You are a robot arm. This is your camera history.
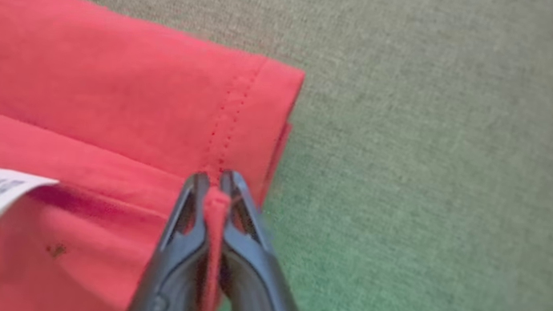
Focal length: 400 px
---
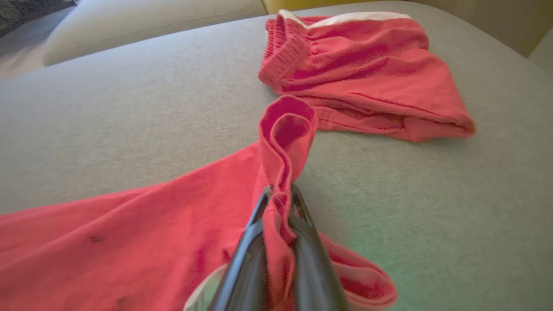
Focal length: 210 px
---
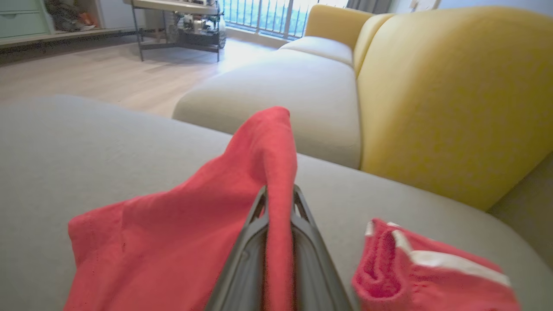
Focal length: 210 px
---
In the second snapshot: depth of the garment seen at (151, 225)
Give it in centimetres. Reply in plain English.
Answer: Approximately 13.3 centimetres.
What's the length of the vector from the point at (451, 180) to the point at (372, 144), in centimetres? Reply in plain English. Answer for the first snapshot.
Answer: Around 2.7 centimetres.
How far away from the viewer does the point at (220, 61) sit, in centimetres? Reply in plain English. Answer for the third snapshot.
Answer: 224.7 centimetres.
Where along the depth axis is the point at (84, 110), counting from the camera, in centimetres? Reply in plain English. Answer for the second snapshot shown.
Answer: Somewhere near 21.5 centimetres.
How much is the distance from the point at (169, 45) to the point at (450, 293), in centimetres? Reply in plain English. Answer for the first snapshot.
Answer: Roughly 11.7 centimetres in a straight line.
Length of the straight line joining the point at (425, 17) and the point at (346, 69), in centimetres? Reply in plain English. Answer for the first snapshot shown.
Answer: Estimated: 3.6 centimetres.
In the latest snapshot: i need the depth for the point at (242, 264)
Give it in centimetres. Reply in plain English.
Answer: It's 6.5 centimetres away.
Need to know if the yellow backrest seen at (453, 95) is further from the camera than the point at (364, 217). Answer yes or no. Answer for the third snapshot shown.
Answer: Yes.
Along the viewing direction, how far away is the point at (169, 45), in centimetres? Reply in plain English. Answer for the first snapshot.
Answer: 12.8 centimetres, roughly.
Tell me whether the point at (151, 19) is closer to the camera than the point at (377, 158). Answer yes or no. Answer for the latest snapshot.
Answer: No.
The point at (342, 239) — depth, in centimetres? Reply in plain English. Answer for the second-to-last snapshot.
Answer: Roughly 13.5 centimetres.
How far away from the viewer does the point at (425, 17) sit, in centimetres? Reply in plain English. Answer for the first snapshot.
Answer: Looks like 15.2 centimetres.
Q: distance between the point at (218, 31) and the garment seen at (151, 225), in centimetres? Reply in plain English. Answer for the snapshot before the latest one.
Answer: Around 29.4 centimetres, point to point.
